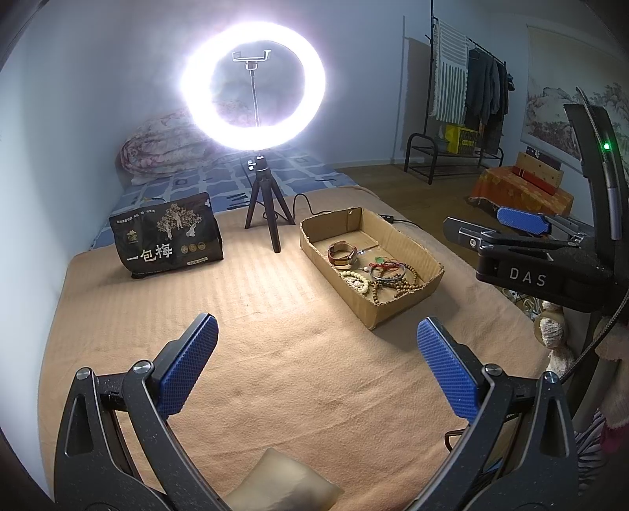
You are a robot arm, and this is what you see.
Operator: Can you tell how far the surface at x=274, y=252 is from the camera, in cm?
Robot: In camera coordinates, the surface at x=274, y=252 has a depth of 51.3 centimetres.
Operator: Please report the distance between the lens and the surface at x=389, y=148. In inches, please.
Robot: The surface at x=389, y=148 appears at a camera distance of 82.2 inches.
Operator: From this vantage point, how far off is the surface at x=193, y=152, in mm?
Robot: Along the camera's viewing axis, the surface at x=193, y=152 is 1013 millimetres out.
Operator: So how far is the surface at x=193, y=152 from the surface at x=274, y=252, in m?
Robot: The 3D distance between the surface at x=193, y=152 and the surface at x=274, y=252 comes to 0.862 metres.
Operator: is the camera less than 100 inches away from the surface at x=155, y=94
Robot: yes
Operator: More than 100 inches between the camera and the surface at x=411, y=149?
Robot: no
